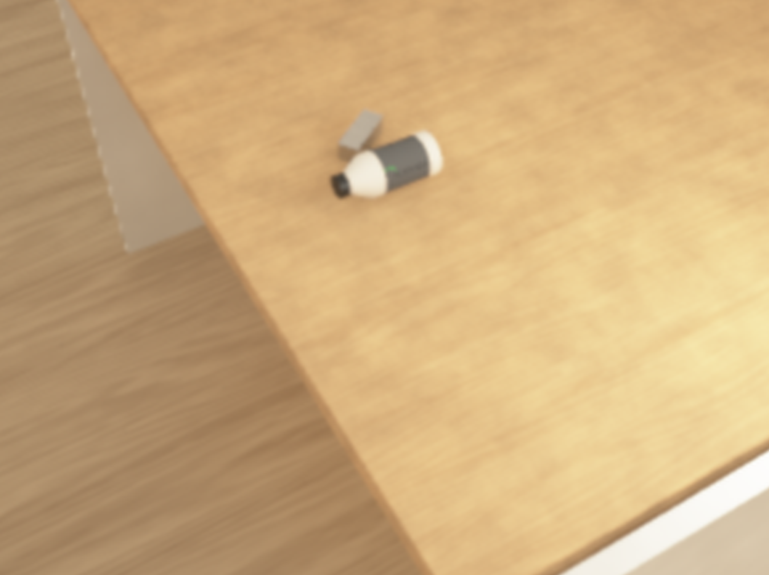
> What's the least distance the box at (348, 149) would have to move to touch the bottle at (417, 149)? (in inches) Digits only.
0.7
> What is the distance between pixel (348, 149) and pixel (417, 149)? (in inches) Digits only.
3.6
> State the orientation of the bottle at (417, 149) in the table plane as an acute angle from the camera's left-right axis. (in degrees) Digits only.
30
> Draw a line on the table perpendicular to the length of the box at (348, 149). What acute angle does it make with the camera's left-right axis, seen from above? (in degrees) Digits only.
22
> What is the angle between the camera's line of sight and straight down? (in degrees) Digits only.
39
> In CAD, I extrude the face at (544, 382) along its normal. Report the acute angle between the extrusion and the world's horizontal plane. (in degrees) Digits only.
90
